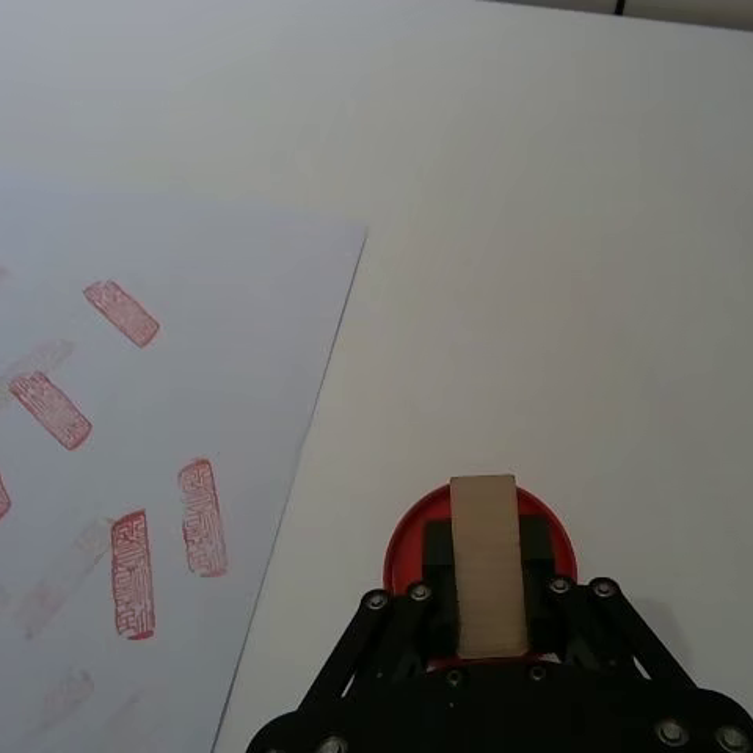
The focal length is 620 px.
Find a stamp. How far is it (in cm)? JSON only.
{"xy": [200, 524], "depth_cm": 21.4}
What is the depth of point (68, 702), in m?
0.189
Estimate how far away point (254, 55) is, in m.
0.316
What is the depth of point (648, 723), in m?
0.100
